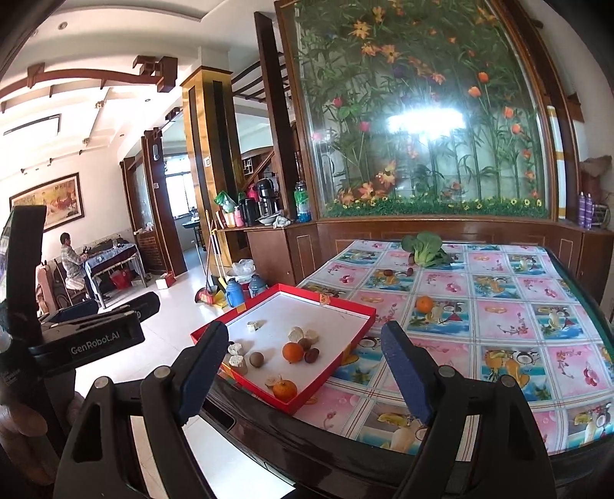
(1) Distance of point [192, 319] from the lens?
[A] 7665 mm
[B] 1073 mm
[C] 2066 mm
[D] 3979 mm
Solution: C
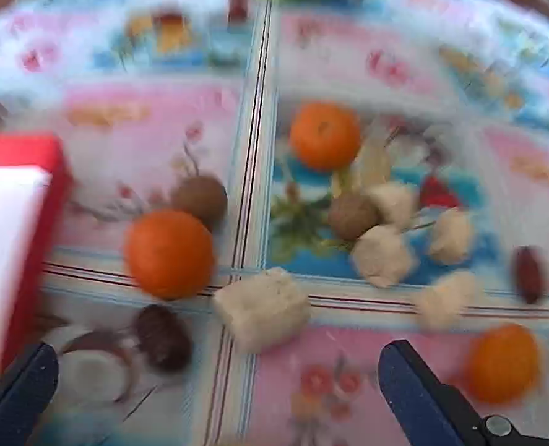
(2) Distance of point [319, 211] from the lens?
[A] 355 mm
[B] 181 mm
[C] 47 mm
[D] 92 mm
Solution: B
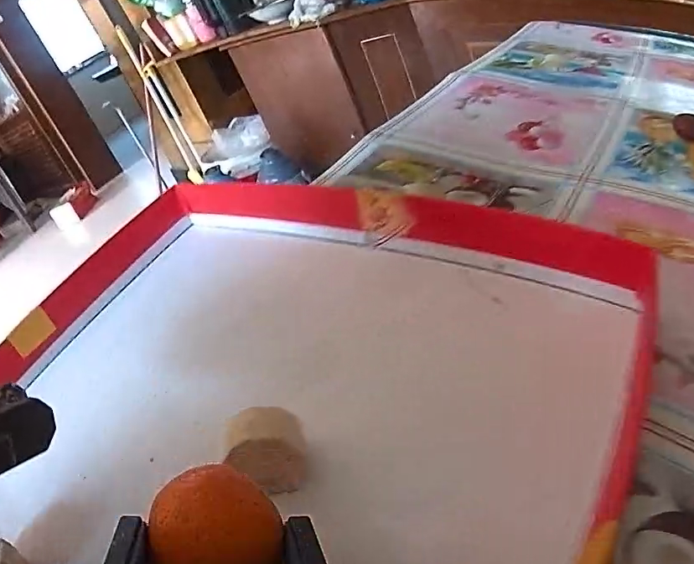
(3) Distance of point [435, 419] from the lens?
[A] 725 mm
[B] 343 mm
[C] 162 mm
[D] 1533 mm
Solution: C
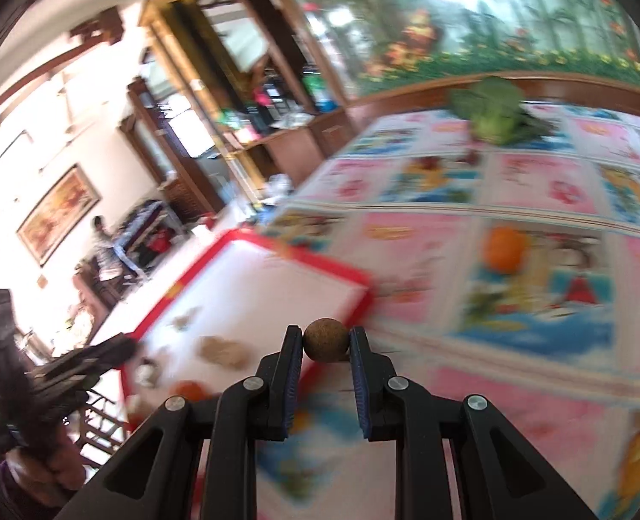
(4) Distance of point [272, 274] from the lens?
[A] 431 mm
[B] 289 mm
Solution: B
